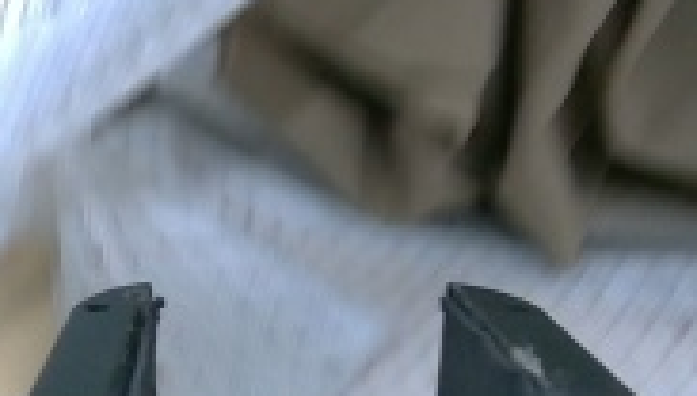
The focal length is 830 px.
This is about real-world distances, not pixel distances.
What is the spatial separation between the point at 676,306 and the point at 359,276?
0.219 feet

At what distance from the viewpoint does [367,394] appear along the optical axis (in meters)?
0.166

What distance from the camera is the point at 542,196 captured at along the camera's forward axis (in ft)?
0.604

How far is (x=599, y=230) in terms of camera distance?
0.198m

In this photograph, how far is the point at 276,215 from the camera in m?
0.203

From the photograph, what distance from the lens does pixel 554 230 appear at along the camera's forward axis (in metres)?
0.186

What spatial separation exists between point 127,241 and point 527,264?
0.094m

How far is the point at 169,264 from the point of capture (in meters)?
0.193

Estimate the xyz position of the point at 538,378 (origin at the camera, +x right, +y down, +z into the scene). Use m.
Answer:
(0.018, 0.017, 0.080)

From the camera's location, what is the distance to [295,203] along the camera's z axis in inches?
8.12

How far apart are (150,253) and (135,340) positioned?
0.112 metres

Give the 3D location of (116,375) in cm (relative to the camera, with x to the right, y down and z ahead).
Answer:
(-2.3, 1.7, 7.8)

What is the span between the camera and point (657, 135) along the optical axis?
19.2 cm

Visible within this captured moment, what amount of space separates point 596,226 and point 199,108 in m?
0.104

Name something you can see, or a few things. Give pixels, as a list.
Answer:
- cloth [645, 47]

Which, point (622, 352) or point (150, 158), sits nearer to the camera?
point (622, 352)
